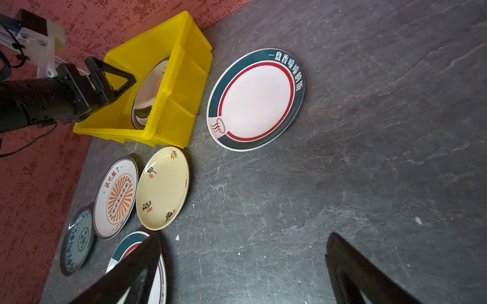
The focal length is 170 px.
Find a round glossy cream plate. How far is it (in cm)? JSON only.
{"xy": [164, 177], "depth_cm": 36.7}
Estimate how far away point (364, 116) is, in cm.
21.3
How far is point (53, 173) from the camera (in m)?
0.570
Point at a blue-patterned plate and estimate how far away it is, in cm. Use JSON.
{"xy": [80, 233], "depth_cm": 46.4}
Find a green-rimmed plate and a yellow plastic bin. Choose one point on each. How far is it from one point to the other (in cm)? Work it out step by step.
Green-rimmed plate: pixel (257, 93), depth ≈ 30.7 cm
Yellow plastic bin: pixel (188, 62), depth ≈ 32.9 cm
Offset across the image ≈ 14.5 cm
Depth offset = 32.9 - 30.7 = 2.2 cm
Distance = sqrt(offset across the image^2 + depth offset^2) = sqrt(14.5^2 + 2.2^2) = 14.7 cm
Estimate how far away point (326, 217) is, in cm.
20.2
